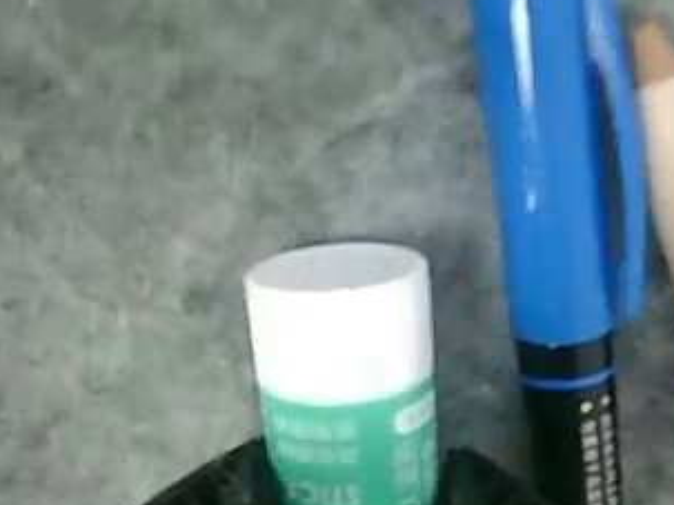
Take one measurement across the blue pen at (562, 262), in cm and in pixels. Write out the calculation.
True size ≈ 1.7 cm
Edge pixels: (505, 270), (644, 252)
Apparent size = √((644 − 505)² + (270 − 252)²) = 140 px
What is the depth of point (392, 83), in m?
0.118
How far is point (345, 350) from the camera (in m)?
0.111
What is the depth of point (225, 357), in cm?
12.8
